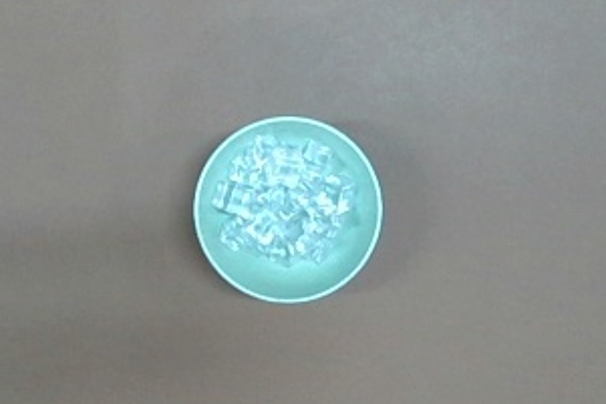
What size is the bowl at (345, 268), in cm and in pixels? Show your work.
Actual span ≈ 13.8 cm
Opposite edges: (194, 210), (383, 210)
Span in the image = 383 − 194 = 189 px
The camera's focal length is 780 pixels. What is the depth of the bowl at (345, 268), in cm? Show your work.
Distance from the camera = focal length × actual span / span in the image = 780 × 13.8 / 189 = 57.0 cm
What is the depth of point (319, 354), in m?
0.62
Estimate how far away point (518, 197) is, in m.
0.61
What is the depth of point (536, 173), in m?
0.61
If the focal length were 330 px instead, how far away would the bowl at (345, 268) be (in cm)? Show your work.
Distance from the camera = focal length × actual span / span in the image = 330 × 13.8 / 189 = 24.1 cm
